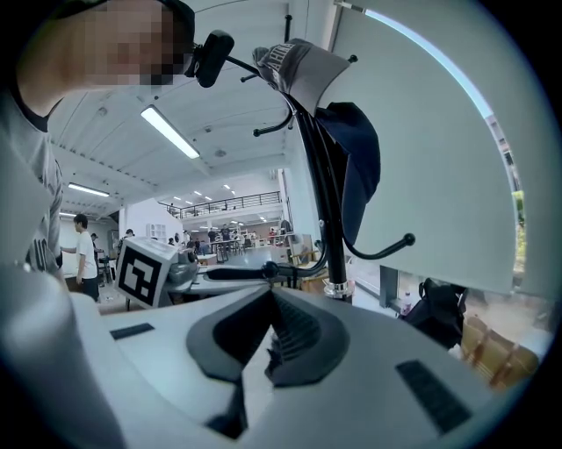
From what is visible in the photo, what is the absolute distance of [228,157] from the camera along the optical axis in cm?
262.7

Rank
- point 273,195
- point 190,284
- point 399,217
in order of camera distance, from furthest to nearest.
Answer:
point 273,195, point 399,217, point 190,284

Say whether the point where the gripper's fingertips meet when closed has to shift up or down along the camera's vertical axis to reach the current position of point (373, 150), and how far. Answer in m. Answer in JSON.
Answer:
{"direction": "up", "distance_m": 0.157}

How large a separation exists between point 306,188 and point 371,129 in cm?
177.5

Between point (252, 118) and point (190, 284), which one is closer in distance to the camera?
point (190, 284)

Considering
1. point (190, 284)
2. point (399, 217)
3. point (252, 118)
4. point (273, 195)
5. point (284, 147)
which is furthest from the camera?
point (273, 195)

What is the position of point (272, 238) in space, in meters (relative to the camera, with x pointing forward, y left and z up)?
(3.237, 0.094, -0.363)

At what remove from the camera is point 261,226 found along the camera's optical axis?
3409mm

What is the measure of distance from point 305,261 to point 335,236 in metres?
1.750

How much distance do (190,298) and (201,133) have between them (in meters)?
2.551

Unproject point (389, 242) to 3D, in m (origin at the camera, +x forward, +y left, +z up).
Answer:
(0.709, -0.737, -0.119)

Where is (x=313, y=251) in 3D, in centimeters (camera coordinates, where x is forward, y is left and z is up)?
(192.2, -54.7, -40.5)

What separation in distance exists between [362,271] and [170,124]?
2748mm

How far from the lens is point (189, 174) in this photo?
2.804 metres

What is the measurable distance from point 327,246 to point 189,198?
4328mm

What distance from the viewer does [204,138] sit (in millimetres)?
1902

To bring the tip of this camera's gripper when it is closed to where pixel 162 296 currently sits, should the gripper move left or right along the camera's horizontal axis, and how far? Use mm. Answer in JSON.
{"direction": "left", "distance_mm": 112}

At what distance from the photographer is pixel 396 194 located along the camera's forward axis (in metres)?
0.602

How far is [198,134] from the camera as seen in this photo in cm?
176.7

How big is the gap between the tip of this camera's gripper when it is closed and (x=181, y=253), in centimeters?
13.7

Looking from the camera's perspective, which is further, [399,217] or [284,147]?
[284,147]

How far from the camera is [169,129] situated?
117.5cm

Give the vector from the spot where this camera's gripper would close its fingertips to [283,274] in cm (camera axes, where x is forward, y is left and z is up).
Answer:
(5.1, -1.5, -0.8)

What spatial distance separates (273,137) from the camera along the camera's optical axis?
226.2cm

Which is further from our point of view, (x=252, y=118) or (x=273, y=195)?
(x=273, y=195)

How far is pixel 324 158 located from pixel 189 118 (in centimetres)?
229.1

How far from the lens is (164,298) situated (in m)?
0.103
